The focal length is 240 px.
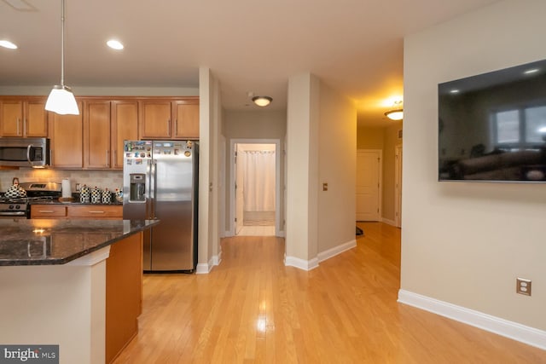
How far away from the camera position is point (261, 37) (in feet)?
8.17

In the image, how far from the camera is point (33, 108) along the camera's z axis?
3.54 meters

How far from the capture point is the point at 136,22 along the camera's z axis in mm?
2270

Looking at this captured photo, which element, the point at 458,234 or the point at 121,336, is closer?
the point at 121,336

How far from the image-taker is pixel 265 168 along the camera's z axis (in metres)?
7.23

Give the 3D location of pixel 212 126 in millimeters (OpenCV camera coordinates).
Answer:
(-849, -771, 3375)

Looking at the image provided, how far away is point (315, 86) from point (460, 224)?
93.0 inches

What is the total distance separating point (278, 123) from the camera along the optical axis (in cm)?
516

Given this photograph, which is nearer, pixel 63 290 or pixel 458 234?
pixel 63 290

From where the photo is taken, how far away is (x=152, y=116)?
3.53m

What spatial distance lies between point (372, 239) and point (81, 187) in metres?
5.25

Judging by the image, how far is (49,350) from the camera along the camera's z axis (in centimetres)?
124

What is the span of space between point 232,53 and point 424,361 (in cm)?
330

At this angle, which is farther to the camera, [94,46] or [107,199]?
[107,199]

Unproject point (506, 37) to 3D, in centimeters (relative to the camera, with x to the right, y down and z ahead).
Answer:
(183, -114, 191)

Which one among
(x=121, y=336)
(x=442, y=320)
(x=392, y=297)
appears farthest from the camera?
(x=392, y=297)

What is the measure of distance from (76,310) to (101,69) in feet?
10.6

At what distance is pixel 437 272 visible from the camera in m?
2.24

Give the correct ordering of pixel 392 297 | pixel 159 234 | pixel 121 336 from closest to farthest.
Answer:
pixel 121 336 → pixel 392 297 → pixel 159 234

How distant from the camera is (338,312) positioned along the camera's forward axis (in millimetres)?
2223

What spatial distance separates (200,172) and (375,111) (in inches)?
153

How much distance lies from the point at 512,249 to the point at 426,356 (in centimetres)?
107

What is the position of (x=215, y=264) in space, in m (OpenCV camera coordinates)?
(-0.81, 1.16, 3.40)
